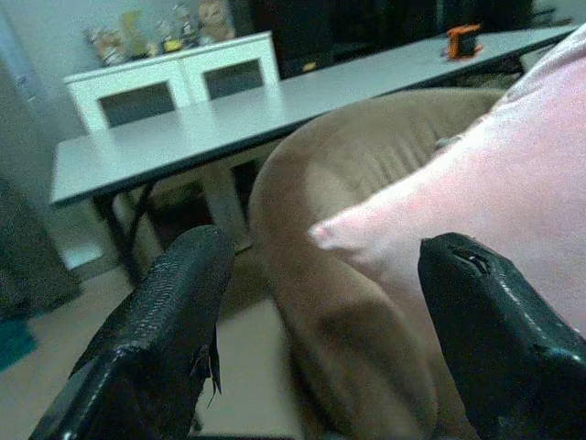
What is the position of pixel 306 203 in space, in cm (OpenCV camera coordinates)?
(1.3, -2.1, 54.2)

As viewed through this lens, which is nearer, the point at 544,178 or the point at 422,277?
the point at 422,277

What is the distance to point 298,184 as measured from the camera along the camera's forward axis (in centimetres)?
57.6

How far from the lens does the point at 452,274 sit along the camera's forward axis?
8.2 cm

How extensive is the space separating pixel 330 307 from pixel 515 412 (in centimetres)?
38.0

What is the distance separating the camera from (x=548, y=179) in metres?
0.234

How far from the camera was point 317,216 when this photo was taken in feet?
1.718

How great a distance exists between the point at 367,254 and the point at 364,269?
16 mm

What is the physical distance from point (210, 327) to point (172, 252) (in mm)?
18

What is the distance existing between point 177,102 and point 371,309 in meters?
1.081

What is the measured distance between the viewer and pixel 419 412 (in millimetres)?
456

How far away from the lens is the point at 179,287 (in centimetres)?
6.9

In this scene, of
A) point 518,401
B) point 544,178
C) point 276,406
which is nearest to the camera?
point 518,401

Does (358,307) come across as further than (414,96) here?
No

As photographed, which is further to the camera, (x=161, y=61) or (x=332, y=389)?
(x=161, y=61)

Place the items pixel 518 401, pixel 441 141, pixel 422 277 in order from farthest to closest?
pixel 441 141
pixel 422 277
pixel 518 401

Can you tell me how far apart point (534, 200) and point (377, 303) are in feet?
0.815

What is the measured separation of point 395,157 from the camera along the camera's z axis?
0.734 metres

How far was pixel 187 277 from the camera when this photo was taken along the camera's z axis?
0.072 m

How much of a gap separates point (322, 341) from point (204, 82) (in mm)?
1111

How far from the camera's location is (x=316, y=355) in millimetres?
430

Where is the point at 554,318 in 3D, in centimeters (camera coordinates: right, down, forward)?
(4.3, 1.7, 6.3)

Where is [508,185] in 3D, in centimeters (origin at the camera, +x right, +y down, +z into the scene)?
(14.0, -2.1, 24.6)
